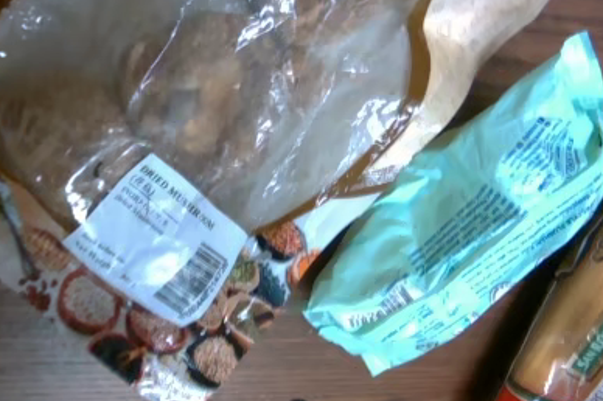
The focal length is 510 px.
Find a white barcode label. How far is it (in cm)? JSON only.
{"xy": [157, 243], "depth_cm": 15.6}
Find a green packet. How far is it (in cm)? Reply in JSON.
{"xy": [496, 195], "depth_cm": 16.6}
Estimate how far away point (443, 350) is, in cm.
24.2
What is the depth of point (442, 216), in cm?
17.6
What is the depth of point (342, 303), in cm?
17.5
